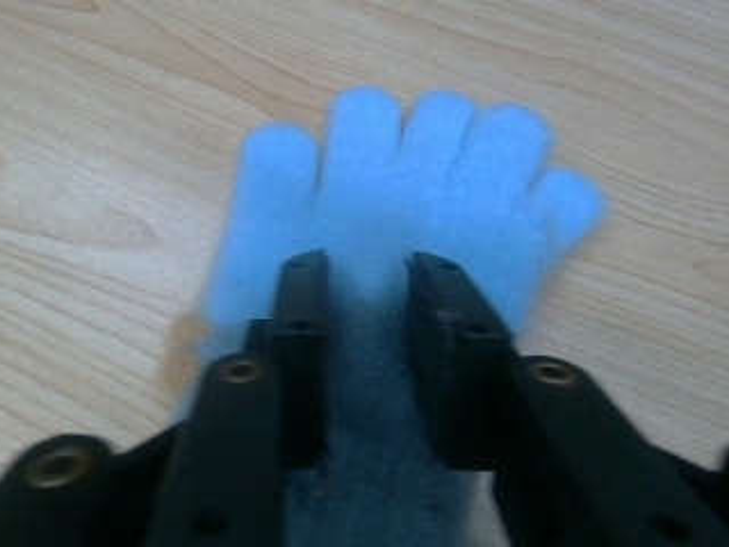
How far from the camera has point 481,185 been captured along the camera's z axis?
11.9 centimetres

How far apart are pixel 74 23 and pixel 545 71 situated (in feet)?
0.496

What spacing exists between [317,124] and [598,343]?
0.297 ft

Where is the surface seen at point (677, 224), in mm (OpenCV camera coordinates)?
(85, -13, 143)

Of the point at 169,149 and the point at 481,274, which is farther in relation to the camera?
the point at 169,149

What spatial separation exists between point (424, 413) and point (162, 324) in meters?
0.061

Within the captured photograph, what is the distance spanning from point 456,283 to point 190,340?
0.194 ft

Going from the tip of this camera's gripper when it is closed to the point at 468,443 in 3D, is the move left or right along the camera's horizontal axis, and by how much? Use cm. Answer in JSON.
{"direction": "right", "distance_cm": 1.8}

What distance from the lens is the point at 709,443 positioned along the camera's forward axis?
115 millimetres

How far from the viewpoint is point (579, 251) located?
13.1cm

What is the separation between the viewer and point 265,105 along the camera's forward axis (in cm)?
14.2

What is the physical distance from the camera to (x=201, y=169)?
5.06 inches

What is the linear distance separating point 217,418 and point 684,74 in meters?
0.187

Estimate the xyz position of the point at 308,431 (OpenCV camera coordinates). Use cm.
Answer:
(-0.9, 2.4, 7.5)

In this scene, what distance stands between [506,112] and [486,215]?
0.037 metres

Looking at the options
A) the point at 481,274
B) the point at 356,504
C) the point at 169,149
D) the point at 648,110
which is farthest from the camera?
the point at 648,110

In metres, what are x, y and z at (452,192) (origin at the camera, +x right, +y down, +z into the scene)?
(0.020, -0.019, 0.117)

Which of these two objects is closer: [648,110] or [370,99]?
[370,99]

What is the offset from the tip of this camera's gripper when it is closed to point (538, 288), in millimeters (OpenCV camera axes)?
(41, -5, 2)

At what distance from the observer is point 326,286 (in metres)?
0.088

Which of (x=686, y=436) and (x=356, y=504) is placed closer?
(x=356, y=504)

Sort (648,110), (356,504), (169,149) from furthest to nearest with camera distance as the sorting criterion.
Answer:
(648,110)
(169,149)
(356,504)

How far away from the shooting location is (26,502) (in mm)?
49

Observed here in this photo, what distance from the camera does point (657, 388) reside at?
0.390ft

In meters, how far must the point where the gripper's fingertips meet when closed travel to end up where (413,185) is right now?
0.032

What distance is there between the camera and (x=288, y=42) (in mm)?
156

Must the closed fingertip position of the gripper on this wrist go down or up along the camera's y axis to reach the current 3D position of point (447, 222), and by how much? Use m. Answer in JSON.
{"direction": "up", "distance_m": 0.020}
